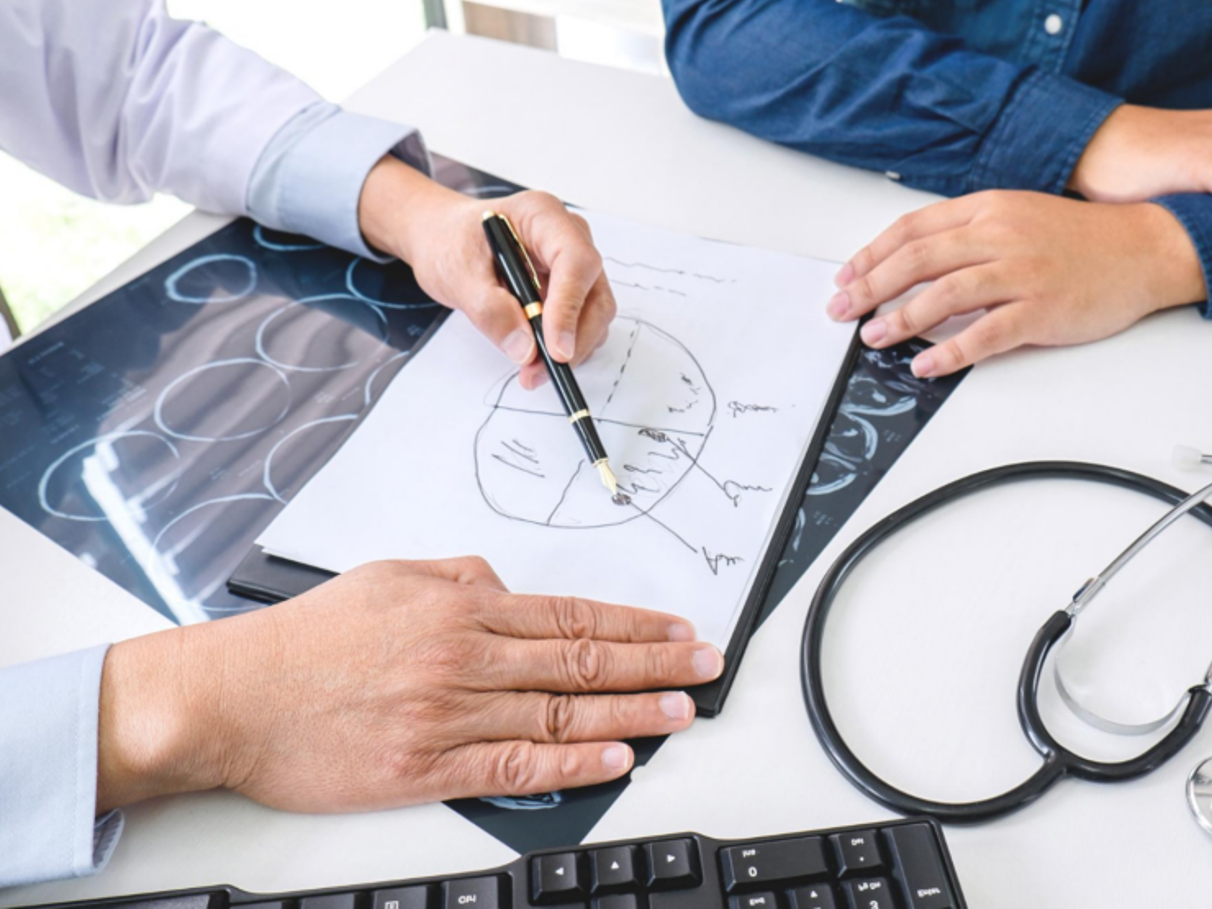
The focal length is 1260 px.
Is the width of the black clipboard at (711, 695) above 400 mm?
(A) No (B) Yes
(A)
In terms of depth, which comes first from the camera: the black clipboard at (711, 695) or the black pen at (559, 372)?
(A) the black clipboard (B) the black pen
(A)
